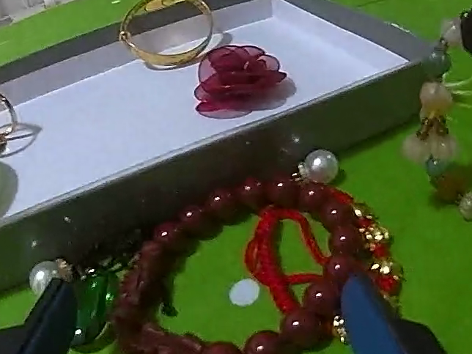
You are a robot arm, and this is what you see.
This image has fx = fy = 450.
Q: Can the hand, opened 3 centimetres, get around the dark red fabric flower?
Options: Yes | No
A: No
